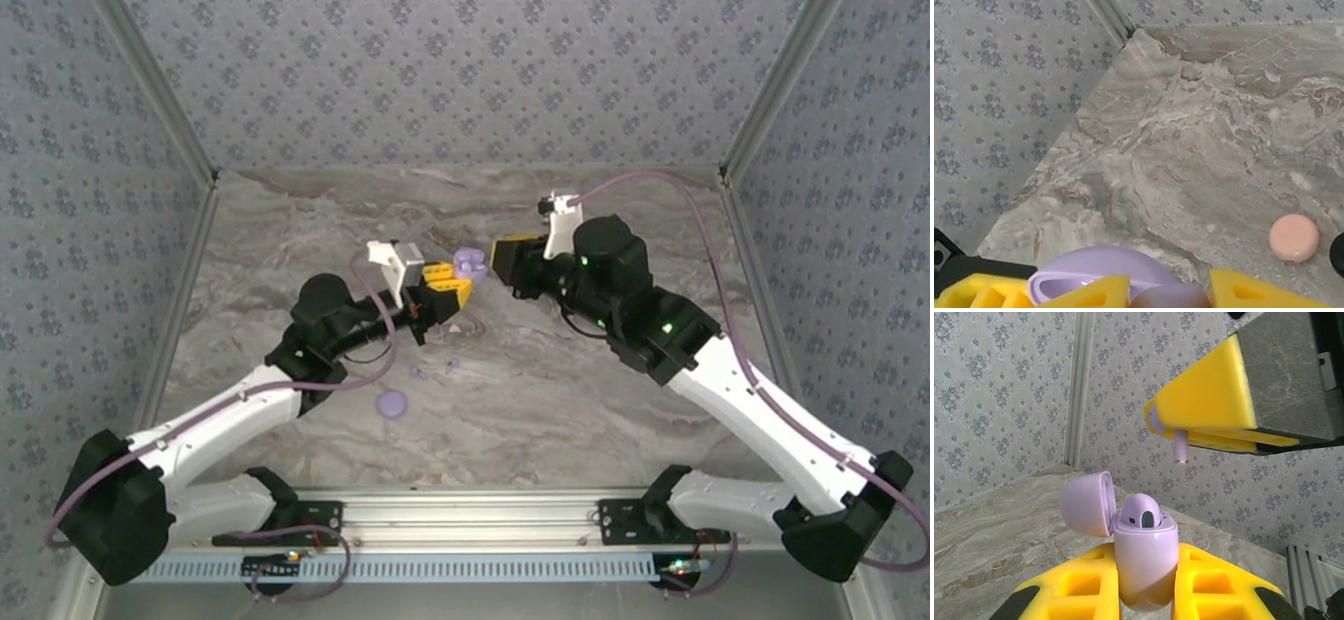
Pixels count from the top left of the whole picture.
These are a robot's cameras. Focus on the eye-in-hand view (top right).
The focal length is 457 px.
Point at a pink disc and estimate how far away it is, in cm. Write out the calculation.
Pixel: (1294, 237)
Opposite edges: (1269, 232), (1318, 242)
Size in pixels = √((1318 − 1269)² + (242 − 232)²) = 50 px
Physical size ≈ 4.9 cm
Depth = focal length × physical size / size in pixels = 457 × 4.9 / 50 = 44.8 cm
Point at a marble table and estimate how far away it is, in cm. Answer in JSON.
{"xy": [1280, 123], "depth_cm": 57.5}
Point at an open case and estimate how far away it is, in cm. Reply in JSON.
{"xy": [1088, 272], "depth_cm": 13.1}
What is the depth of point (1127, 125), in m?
0.72
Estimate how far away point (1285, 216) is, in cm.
46.7
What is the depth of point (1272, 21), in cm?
72.9
